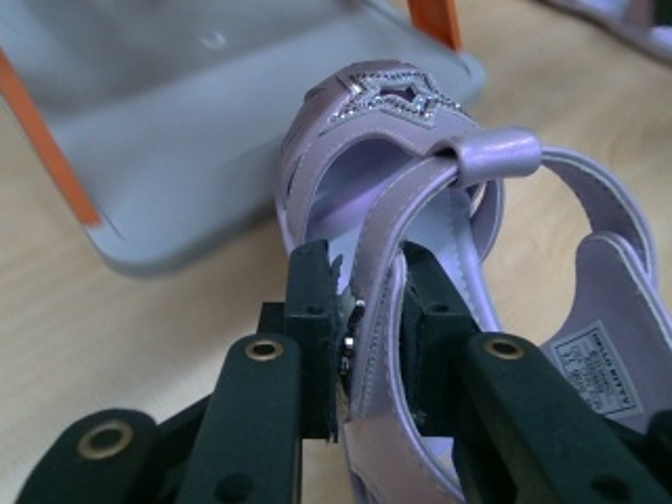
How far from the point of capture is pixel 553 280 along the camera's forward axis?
0.688 ft

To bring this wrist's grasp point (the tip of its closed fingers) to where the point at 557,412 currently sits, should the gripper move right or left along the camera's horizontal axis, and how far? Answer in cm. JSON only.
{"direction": "right", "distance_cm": 2.4}

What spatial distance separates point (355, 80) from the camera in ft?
0.494

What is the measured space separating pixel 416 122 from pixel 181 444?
9.4 centimetres

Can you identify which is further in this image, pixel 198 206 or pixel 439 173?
pixel 198 206

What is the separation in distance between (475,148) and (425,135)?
30 mm

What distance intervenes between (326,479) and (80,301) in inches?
4.56

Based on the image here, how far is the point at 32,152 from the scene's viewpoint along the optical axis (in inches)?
8.52

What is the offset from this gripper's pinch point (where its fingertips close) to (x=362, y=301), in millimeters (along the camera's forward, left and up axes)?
(-29, -1, -2)

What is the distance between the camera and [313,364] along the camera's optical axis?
0.255 ft

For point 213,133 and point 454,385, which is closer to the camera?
point 454,385

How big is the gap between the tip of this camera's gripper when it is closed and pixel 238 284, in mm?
87

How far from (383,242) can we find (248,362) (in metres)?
0.033

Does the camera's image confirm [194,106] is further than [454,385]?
Yes

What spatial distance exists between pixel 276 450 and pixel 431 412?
0.038 m

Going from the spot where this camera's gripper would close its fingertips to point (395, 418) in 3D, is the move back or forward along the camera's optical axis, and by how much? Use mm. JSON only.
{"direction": "back", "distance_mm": 34}

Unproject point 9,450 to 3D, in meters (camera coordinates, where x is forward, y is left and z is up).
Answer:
(0.143, 0.107, -0.065)

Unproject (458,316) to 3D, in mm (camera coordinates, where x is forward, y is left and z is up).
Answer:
(78, -21, -11)

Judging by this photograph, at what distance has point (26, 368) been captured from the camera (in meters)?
0.158

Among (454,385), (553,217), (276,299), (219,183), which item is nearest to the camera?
(454,385)

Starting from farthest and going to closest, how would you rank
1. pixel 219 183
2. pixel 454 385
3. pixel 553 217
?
1. pixel 553 217
2. pixel 219 183
3. pixel 454 385

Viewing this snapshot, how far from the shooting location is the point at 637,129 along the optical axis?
28.3 cm

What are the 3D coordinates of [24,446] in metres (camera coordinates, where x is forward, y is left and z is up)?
(0.144, 0.103, -0.064)

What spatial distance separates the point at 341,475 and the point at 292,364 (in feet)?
0.339

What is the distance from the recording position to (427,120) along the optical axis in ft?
0.394

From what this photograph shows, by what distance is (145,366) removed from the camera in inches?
6.48

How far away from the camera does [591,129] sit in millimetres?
277
